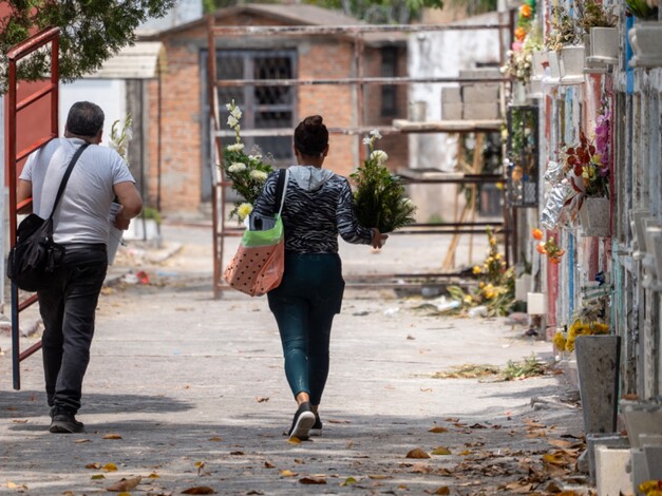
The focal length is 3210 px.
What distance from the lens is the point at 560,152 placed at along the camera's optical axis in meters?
20.5

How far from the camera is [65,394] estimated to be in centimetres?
1795

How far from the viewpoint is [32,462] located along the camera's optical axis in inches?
631

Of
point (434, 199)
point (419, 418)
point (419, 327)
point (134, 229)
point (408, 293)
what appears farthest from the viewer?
point (434, 199)

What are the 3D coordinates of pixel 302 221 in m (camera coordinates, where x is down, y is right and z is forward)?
(-0.15, -0.16, 17.56)

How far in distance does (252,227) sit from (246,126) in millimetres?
50971

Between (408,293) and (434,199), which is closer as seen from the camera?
(408,293)

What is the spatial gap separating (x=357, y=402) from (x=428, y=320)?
38.4 feet

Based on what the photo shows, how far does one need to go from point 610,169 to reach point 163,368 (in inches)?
294

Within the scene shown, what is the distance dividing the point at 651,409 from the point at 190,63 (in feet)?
181

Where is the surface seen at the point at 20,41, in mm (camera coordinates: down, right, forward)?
(-1270, -1910, 19783)

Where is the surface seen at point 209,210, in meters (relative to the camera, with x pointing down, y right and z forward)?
(-0.80, -2.58, 68.25)

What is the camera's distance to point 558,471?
1537 centimetres

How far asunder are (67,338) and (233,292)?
822 inches

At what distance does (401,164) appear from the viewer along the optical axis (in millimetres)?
74186

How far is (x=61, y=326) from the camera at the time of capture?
18502mm

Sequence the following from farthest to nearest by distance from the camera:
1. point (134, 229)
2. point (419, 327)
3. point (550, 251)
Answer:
point (134, 229) → point (419, 327) → point (550, 251)

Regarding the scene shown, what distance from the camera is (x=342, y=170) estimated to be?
223 feet

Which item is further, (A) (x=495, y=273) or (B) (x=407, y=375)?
(A) (x=495, y=273)

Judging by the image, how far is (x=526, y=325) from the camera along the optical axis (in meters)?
30.7

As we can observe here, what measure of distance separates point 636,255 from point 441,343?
1525 centimetres

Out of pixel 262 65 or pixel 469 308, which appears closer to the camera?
pixel 469 308

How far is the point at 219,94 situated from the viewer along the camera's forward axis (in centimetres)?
6744
